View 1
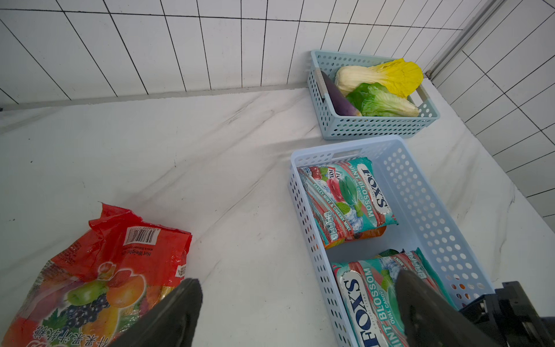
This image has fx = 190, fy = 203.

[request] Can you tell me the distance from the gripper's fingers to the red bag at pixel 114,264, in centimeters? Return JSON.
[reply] {"result_cm": 26.9}
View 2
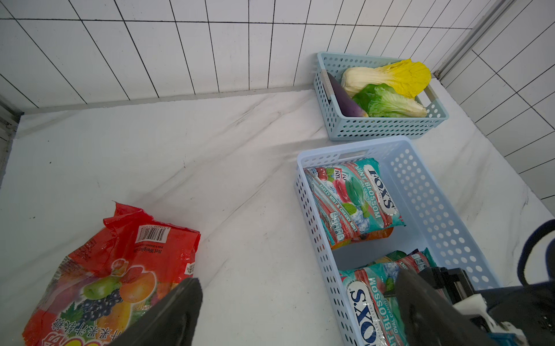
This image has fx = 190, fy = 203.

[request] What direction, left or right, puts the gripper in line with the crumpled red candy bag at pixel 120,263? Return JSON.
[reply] {"result": "left"}
